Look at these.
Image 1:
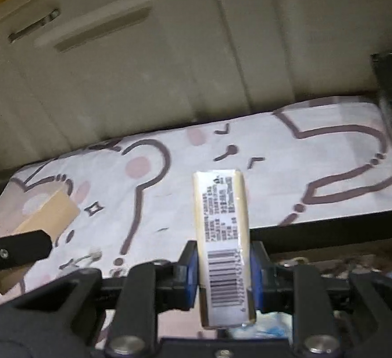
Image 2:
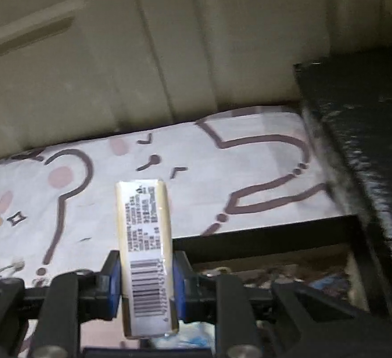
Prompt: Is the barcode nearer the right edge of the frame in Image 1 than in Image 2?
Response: Yes

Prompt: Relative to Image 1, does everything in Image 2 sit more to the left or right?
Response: Left

